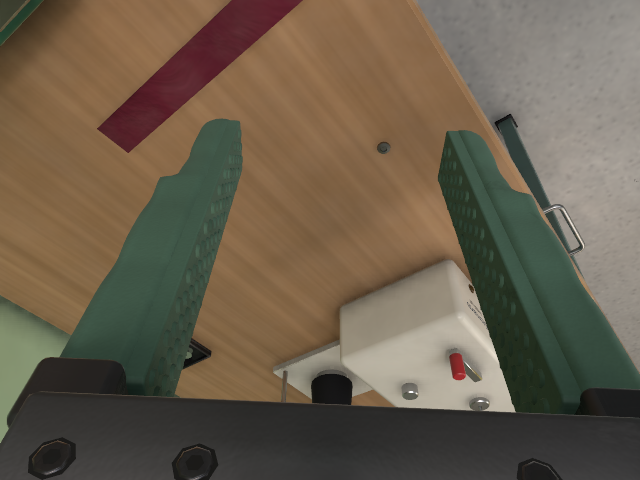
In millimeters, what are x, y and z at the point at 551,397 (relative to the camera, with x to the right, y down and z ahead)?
(36, 25, 83)

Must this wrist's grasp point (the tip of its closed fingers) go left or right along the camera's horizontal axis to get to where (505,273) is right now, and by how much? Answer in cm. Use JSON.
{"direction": "right", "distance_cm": 3.0}

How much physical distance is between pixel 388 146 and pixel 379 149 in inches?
0.40

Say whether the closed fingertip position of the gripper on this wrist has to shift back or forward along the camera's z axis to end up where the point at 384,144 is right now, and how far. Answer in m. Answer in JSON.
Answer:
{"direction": "forward", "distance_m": 0.403}

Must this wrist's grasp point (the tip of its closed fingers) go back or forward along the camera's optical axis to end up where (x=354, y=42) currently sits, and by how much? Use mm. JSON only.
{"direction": "forward", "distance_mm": 330}

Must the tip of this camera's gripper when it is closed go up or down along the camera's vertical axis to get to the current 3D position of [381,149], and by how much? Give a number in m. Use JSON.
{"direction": "up", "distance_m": 0.070}

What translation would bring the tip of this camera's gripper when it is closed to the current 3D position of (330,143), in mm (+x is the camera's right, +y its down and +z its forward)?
(5, -76, 408)

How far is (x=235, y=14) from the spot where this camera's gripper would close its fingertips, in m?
0.367

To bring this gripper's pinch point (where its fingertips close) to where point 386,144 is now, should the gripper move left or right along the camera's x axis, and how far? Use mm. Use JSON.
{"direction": "right", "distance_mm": 64}

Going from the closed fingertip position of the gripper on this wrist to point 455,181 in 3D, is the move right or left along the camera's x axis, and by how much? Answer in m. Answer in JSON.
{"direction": "right", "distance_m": 0.030}

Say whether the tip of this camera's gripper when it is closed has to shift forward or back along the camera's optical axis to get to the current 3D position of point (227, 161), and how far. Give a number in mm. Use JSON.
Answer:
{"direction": "back", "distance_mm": 24}

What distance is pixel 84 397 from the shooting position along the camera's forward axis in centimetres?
6.3

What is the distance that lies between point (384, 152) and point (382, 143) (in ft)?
0.038

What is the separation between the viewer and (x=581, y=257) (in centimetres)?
191.0

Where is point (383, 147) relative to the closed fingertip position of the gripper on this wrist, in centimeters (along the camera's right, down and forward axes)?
(6.1, -7.1, 40.6)

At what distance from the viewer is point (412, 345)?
0.659m

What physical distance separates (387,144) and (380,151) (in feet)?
0.037

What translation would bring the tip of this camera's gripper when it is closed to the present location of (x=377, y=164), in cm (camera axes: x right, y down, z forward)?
(5.7, -5.6, 42.6)

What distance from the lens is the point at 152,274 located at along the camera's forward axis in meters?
0.098

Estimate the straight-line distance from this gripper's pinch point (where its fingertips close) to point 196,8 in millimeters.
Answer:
377
